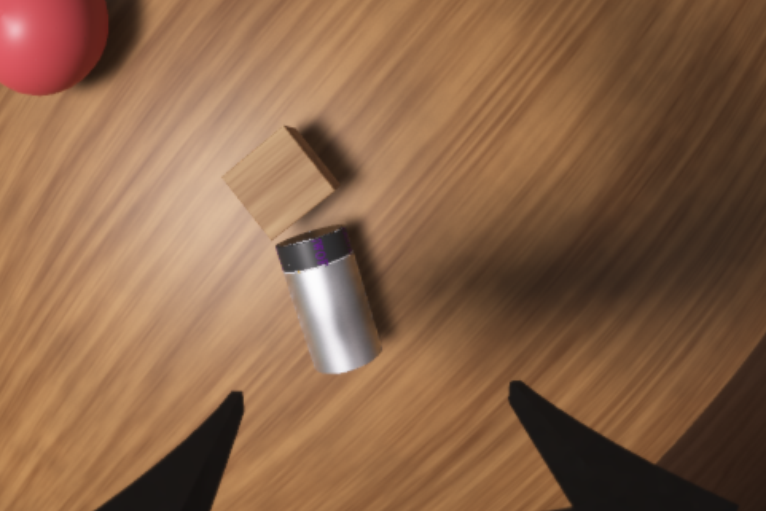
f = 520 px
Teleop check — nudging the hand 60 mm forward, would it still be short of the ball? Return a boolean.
False
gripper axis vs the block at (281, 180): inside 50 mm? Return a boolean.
False
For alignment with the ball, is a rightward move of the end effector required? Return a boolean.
False
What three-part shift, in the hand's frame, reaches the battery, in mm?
Left: 16 mm; up: 18 mm; forward: 60 mm.
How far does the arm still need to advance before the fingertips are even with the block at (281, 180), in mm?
Around 59 mm.
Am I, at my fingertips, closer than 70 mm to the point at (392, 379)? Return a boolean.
False
